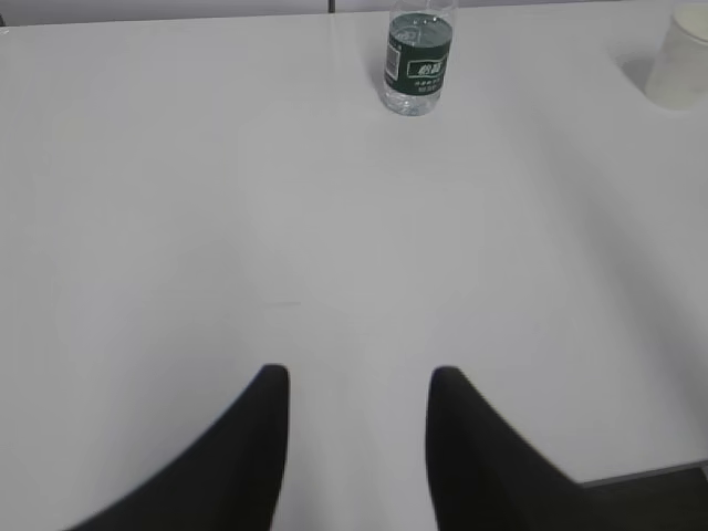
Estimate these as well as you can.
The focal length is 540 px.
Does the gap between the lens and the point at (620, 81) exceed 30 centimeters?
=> yes
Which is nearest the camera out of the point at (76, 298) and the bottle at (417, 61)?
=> the point at (76, 298)
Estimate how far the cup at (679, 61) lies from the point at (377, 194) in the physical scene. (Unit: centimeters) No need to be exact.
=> roughly 34 centimeters
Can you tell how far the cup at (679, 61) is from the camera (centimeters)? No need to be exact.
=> roughly 55 centimeters
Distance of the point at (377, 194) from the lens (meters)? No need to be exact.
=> roughly 0.48 meters
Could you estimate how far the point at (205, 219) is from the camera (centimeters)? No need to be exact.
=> roughly 45 centimeters
